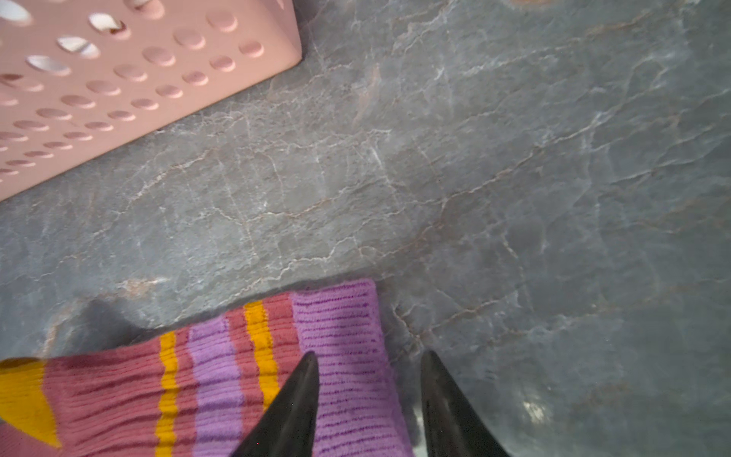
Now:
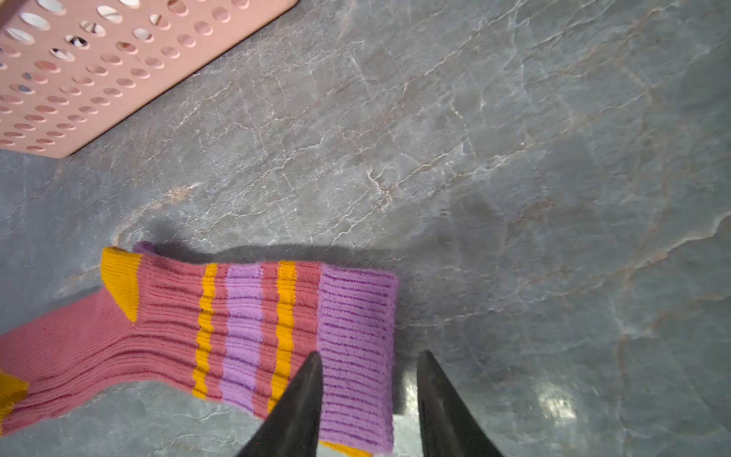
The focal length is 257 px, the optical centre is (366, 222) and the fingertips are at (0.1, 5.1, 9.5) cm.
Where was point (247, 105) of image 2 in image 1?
[230, 187]
